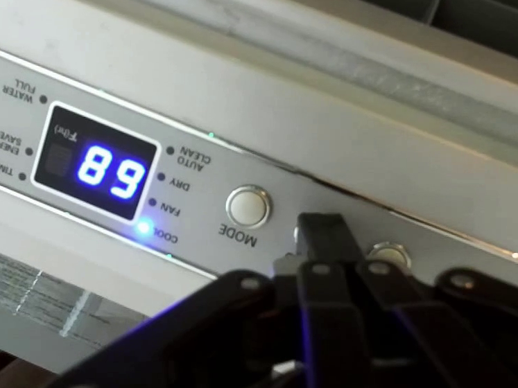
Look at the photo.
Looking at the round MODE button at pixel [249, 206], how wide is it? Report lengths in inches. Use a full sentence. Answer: The round MODE button at pixel [249, 206] measures 0.6 inches across.
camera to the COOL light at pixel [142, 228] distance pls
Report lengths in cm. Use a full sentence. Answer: The estimated depth of the COOL light at pixel [142, 228] from the camera is 18.5 centimetres.
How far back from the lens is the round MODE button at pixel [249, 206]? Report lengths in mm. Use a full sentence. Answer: Looking through the camera, the round MODE button at pixel [249, 206] is about 176 millimetres away.
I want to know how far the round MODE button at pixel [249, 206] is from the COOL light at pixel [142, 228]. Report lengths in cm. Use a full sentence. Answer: Measured point to point, the round MODE button at pixel [249, 206] and the COOL light at pixel [142, 228] are 4.0 centimetres apart.
